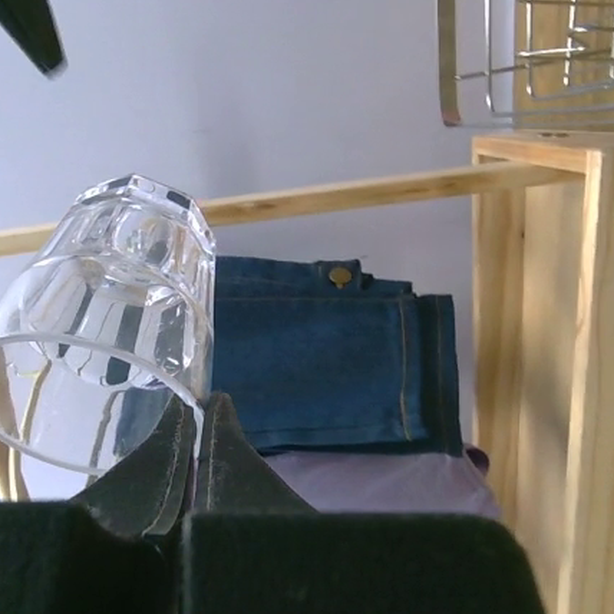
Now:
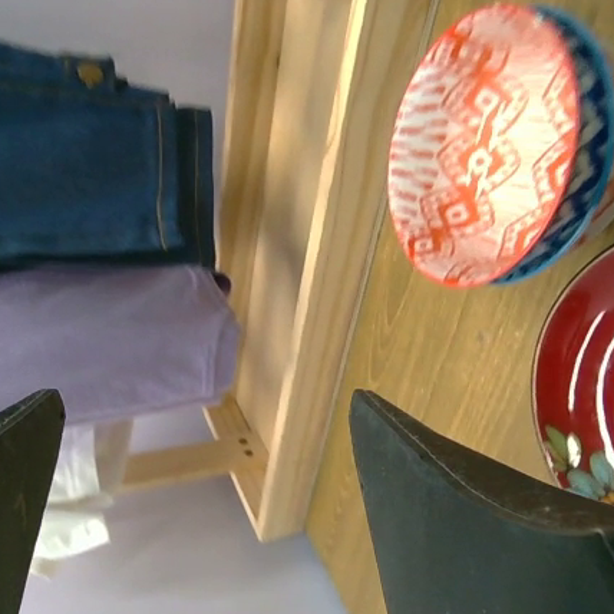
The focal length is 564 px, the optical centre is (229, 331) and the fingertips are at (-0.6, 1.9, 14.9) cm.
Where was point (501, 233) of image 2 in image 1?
out of view
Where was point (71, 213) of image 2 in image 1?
[324, 407]
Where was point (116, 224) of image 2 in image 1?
[364, 418]
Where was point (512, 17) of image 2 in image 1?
out of view
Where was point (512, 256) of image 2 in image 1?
out of view
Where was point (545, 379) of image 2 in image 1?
out of view
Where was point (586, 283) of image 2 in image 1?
out of view
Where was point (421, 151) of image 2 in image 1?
out of view
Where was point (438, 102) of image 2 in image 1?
out of view
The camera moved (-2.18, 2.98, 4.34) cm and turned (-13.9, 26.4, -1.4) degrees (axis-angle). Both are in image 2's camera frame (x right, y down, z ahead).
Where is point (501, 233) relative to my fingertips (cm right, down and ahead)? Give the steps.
Match in image 1: out of view, so can't triangulate
Depth ≈ 27.7 cm
Right of the camera ≈ 13.5 cm
Down from the camera ≈ -4.9 cm
From the fingertips = (right, down, depth) - fingertips = (13.5, -4.9, 27.7) - (-0.6, 1.9, 14.9) = (14.1, -6.8, 12.8) cm
Would closing now pinch that exact spot? no
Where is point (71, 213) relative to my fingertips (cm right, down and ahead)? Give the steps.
Match in image 1: (324, 407)
Lens distortion: small
With the camera's turn undone = (324, 407) rotated by (13.9, -26.4, 1.4) degrees = (57, 266)
Shift in y = 266 - 213 = 53 px
Pixels from centre = 266 - 331 = -65 px
Depth = (focal length × move down - pixels from centre × move ahead) / shift = (564 × 2.98 - (-65) × 4.34) / 53 = (1680.72 - (-282.1)) / 53 = 1962.82 / 53 = 37.0 cm
Right of the camera = (x - centre x) × depth / focal length = (71 - 229) × 37.0 / 564 = -10.4 cm
Down from the camera = (y - centre y) × depth / focal length = (213 - 331) × 37.0 / 564 = -7.7 cm
From the fingertips = (right, down, depth) - fingertips = (-10.4, -7.7, 37.0) - (-0.6, 1.9, 14.9) = (-9.8, -9.6, 22.1) cm
Would closing now pinch that exact spot? no
